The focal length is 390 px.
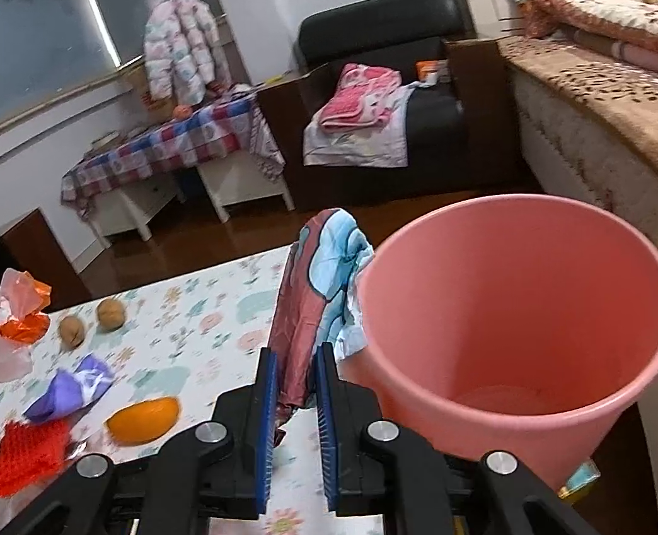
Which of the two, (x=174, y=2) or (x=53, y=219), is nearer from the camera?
(x=174, y=2)

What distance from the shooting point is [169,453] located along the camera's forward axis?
6.8 centimetres

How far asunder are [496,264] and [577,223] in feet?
0.28

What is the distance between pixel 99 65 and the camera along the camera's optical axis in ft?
6.55

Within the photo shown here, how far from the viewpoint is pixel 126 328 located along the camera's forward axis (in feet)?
1.22

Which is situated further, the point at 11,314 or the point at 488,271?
the point at 488,271

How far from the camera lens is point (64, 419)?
0.25 m

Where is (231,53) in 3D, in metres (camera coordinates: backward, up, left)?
(-1.870, 1.182, 0.519)

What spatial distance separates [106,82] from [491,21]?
231.4 cm

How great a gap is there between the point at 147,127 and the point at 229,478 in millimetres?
2084

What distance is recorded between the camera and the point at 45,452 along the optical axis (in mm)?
185

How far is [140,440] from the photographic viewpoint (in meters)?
0.24

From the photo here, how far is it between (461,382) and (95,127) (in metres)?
2.48

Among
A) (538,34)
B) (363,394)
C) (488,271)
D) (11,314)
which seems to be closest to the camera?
(363,394)

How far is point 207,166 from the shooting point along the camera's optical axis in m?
1.64

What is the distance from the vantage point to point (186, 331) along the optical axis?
34.3 cm

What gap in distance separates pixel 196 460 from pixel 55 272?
1.31 meters

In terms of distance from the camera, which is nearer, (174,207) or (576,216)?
(576,216)

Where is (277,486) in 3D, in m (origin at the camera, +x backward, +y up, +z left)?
(-0.196, -0.125, 0.027)

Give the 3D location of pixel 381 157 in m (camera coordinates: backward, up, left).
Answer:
(-1.314, 0.382, -0.188)

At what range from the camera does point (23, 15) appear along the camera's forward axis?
52.99 inches

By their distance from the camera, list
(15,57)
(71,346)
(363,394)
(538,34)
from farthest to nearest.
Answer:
(15,57) → (538,34) → (71,346) → (363,394)

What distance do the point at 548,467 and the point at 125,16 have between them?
9.372 ft
